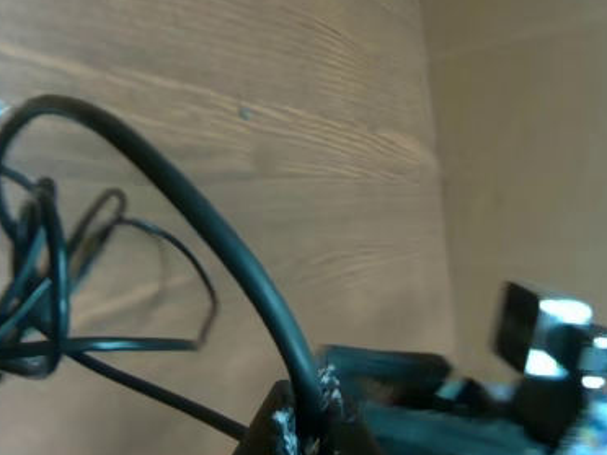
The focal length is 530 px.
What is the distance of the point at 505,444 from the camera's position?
0.210 m

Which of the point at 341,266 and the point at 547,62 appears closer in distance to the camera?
the point at 341,266

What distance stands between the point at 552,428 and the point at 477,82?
79.2 centimetres

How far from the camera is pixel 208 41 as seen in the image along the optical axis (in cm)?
48.1

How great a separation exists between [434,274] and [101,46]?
668mm

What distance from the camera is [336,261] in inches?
25.02

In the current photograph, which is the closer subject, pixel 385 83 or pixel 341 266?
pixel 341 266

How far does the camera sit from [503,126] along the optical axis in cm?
90.1

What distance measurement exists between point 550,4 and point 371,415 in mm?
856

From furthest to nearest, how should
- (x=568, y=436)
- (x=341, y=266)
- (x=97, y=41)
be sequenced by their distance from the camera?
(x=341, y=266) > (x=97, y=41) > (x=568, y=436)

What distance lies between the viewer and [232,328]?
0.477m

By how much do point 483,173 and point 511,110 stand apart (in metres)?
0.117

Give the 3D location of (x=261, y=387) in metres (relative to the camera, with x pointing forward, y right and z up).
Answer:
(0.505, -0.039, -0.151)

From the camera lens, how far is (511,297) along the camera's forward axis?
274mm

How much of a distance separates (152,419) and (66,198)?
0.573 feet

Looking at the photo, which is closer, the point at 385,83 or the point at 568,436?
the point at 568,436

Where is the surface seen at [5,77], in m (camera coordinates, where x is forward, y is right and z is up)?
(0.327, -0.183, 0.093)

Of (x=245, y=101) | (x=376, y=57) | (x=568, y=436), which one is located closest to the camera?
(x=568, y=436)

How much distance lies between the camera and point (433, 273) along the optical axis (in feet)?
2.933

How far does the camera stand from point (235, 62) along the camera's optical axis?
51.1cm

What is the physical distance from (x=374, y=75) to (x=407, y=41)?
0.545 ft

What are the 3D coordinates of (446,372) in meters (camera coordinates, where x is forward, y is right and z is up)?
(0.291, 0.079, -0.080)

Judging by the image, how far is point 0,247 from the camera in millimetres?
318
